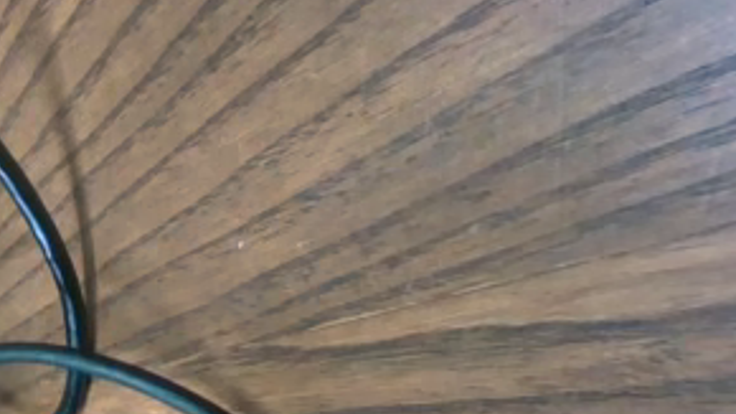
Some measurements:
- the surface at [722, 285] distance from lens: 9 cm.
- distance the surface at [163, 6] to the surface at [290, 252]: 4 cm.
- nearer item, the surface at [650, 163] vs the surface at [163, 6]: The surface at [650, 163].
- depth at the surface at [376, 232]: 11 cm.
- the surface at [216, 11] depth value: 12 cm.
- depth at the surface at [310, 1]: 11 cm.
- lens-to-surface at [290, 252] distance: 12 cm.
